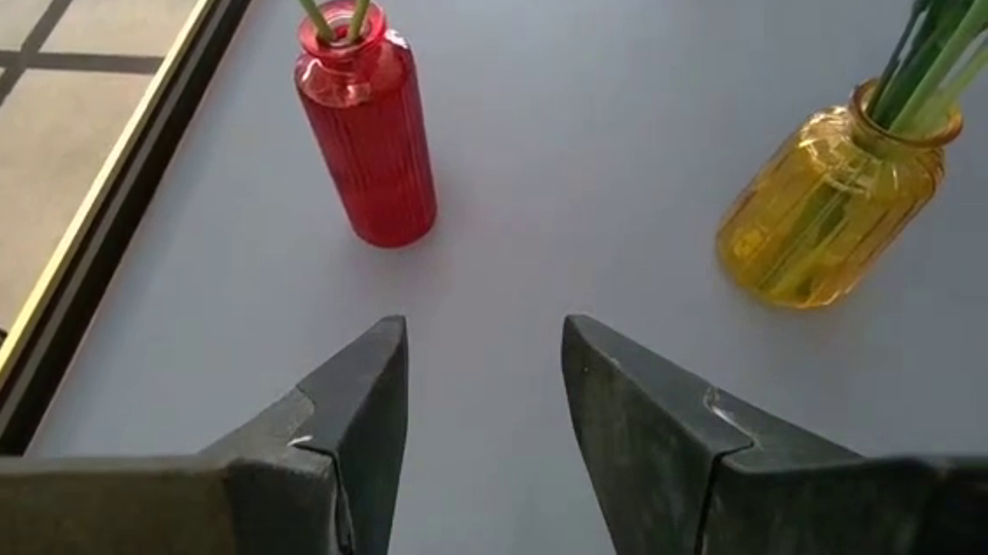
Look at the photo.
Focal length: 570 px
(1) Seen from the camera, does reaching the yellow vase located at [825, 205] from its left put the hand between the red vase located at [354, 76] and the yellow vase located at [825, 205]?
Solution: Yes
(2) Which of the yellow vase located at [825, 205] or the red vase located at [354, 76] survives longer if the picture is cropped upward from its bottom?
Solution: The red vase
(3) Which way, left or right in the camera's view, would the red vase located at [354, 76] move if kicked on the side turned away from the yellow vase located at [825, 205]?
Solution: Right
